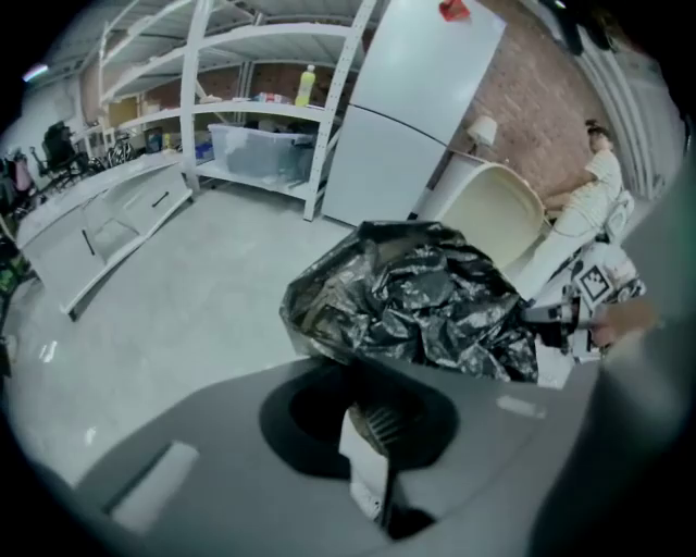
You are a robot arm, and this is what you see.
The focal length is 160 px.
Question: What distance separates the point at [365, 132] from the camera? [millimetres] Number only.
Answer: 654

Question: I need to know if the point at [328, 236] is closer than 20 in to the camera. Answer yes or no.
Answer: no

